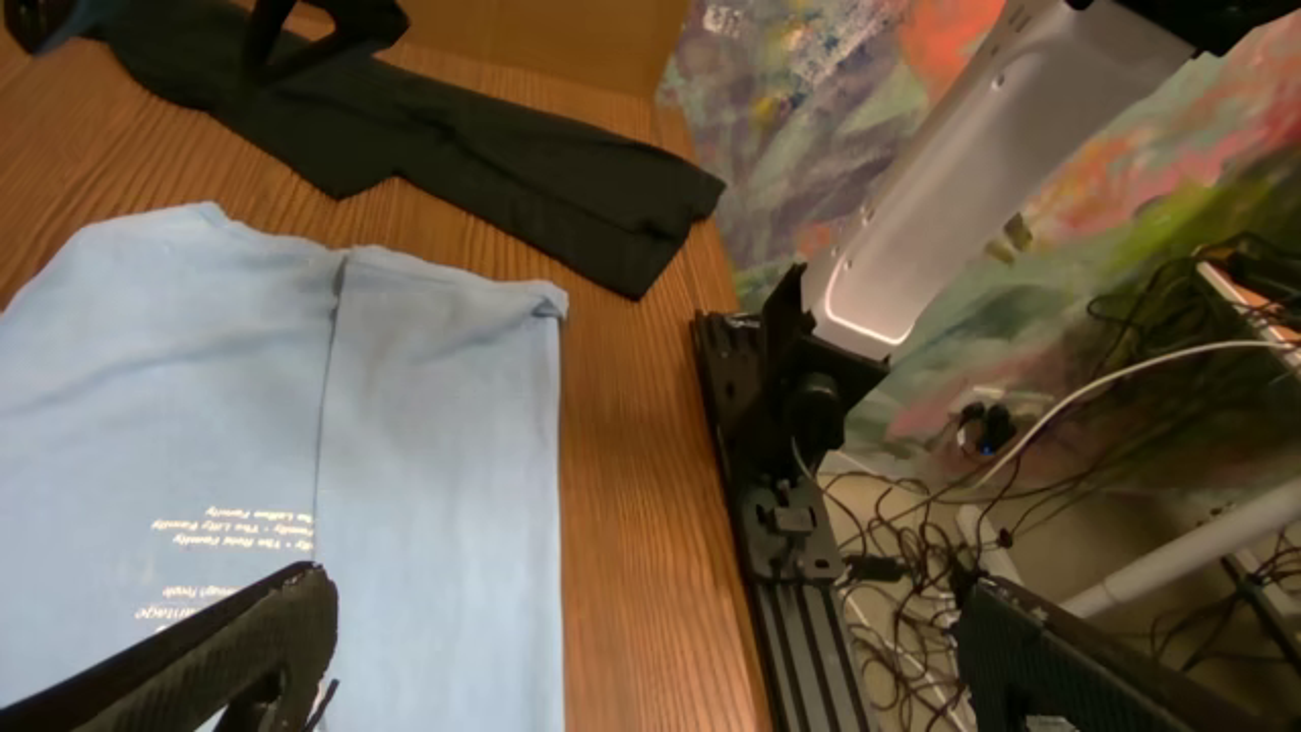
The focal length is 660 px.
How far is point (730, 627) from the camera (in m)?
0.428
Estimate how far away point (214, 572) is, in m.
0.355
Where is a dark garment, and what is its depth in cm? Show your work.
Position in the image: (584, 192)
Edge pixels: (104, 40), (684, 236)
Span in the image = √((684 − 104)² + (236 − 40)²) = 612 px
Actual span ≈ 56.1 cm
Depth = focal length × actual span ÷ span in the image = 660 × 56.1 ÷ 612 = 60.5 cm
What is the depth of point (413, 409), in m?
0.456
